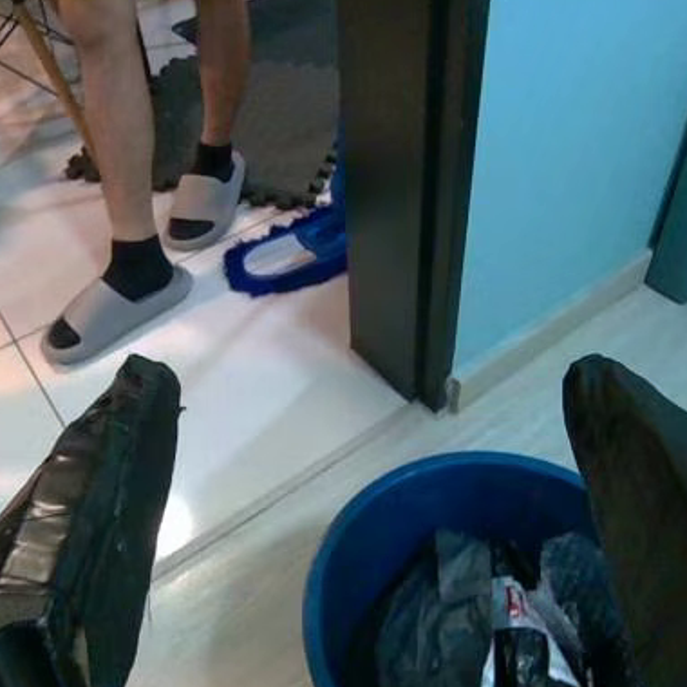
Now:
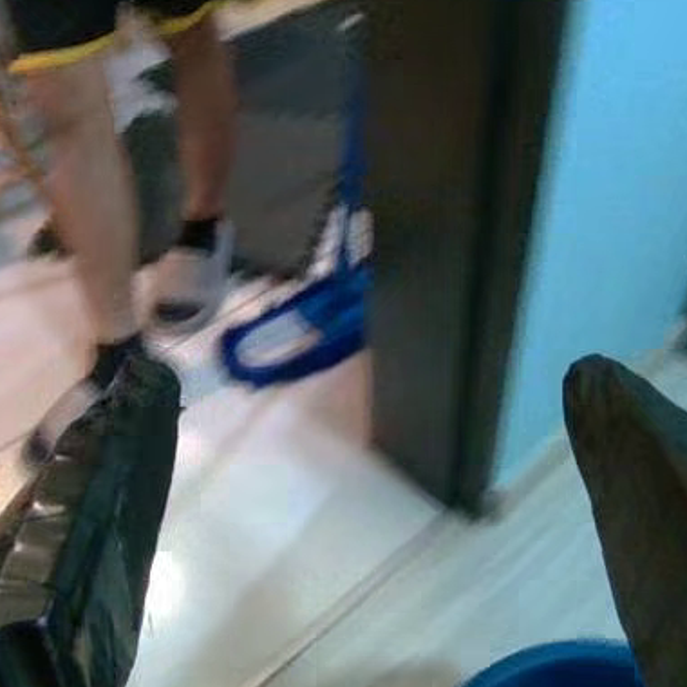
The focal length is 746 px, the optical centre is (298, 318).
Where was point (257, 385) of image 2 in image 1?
[257, 294]
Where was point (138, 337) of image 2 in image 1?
[153, 241]
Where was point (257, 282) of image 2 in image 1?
[264, 209]
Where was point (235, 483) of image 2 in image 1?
[229, 371]
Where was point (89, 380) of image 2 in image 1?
[104, 279]
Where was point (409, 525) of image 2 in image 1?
[376, 412]
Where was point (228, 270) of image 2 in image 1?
[238, 197]
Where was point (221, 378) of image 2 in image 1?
[225, 286]
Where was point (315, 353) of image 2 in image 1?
[309, 270]
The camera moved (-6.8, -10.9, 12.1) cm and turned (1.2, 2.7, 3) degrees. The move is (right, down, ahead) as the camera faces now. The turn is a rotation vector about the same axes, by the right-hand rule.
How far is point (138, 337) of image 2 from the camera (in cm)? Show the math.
Match in image 1: (153, 241)
Lens distortion: small
With the camera's turn undone = (153, 241) rotated by (-1.2, -2.7, -3) degrees = (113, 265)
Disparity in y = 265 - 337 = -72 px
Pixels from centre = 265 - 318 = -53 px
Depth = (focal length · move down - pixels from centre · move ahead) / disparity = (746 · (-10.9) - (-53) · 12.1) / (-72) = (-8131.4 - (-641.3)) / (-72) = -7490.1 / (-72) = 104.0 cm
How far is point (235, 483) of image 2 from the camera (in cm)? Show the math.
Match in image 1: (229, 371)
Lens distortion: small
With the camera's turn undone = (229, 371) rotated by (-1.2, -2.7, -3) degrees = (197, 392)
Disparity in y = 392 - 483 = -91 px
Pixels from centre = 392 - 318 = 74 px
Depth = (focal length · move down - pixels from centre · move ahead) / disparity = (746 · (-10.9) - 74 · 12.1) / (-91) = (-8131.4 - 895.4) / (-91) = -9026.8 / (-91) = 99.2 cm
